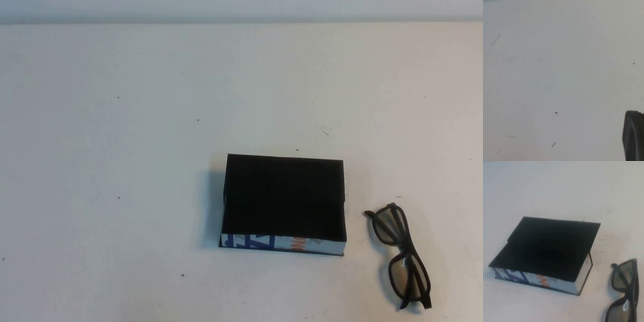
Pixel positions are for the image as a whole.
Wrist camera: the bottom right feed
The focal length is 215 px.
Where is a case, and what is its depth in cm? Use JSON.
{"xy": [547, 252], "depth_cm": 36.4}
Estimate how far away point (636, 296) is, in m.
0.323
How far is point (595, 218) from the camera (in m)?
0.470
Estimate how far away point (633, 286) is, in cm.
30.3
